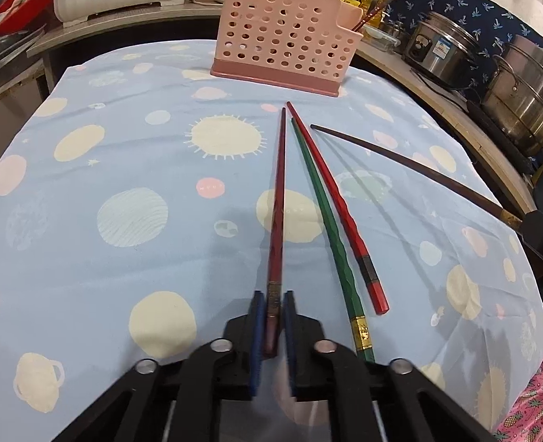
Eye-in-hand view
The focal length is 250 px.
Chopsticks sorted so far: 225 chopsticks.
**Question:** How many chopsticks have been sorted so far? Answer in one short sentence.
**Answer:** So far, 225 chopsticks have been sorted.

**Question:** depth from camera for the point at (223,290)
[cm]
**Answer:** About 12.5 cm

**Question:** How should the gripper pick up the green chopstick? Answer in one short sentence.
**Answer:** Close gently around the middle of the stick and lift it without pushing the red one lying next to it.

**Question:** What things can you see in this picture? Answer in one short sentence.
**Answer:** There are several chopsticks on a patterned cloth, a pink holder with holes, metal pots and parts of a black gripper.

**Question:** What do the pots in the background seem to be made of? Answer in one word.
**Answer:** Metal

